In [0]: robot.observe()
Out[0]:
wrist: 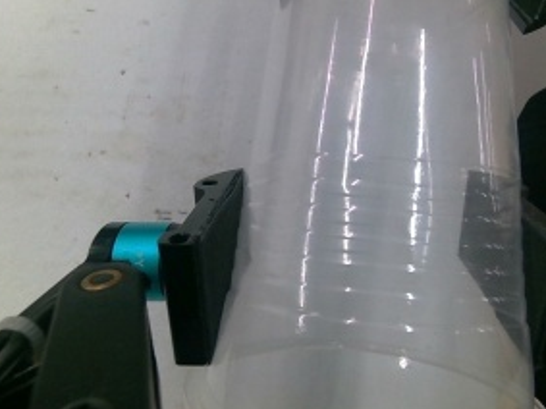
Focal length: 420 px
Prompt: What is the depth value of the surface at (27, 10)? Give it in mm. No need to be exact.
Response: 248 millimetres from the camera.

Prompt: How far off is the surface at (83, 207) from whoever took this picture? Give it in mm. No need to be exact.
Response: Maybe 217 millimetres.

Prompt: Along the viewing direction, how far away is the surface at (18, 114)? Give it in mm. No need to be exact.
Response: Its depth is about 232 millimetres.

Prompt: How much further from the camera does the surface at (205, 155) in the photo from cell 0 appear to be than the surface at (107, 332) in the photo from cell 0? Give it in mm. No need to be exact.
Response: Around 156 millimetres deeper.

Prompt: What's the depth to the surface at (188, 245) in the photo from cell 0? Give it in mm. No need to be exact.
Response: It's roughly 79 millimetres from the lens.

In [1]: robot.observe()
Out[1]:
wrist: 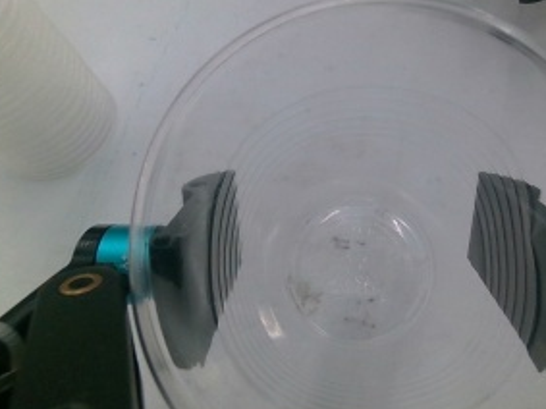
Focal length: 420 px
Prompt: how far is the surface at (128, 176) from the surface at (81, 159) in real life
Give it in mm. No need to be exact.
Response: Around 29 millimetres.

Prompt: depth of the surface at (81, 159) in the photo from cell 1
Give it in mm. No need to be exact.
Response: 247 millimetres or so.

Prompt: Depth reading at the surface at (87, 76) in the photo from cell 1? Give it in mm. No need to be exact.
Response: 238 millimetres, roughly.

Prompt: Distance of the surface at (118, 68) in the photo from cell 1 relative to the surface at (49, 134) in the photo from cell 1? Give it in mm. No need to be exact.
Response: It comes to 75 millimetres.

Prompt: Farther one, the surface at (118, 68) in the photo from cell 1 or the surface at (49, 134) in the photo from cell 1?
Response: It would be the surface at (118, 68) in the photo from cell 1.

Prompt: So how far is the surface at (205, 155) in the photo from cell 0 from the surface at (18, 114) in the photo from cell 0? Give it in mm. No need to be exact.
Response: That's roughly 102 millimetres.

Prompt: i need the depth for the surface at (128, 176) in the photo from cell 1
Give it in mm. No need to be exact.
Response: Depth: 242 millimetres.

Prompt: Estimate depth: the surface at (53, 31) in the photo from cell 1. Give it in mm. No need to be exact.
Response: 213 millimetres from the camera.

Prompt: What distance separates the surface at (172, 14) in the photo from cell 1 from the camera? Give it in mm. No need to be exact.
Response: 290 millimetres from the camera.

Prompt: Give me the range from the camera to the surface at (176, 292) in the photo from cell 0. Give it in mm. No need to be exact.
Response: Approximately 82 millimetres.

